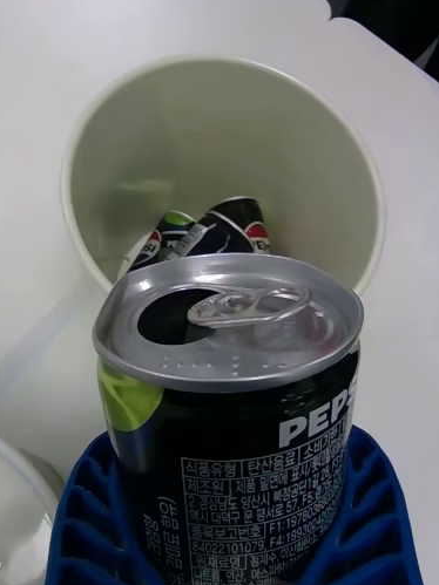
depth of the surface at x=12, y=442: 425 mm
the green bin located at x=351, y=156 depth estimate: 317 mm
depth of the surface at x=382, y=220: 296 mm
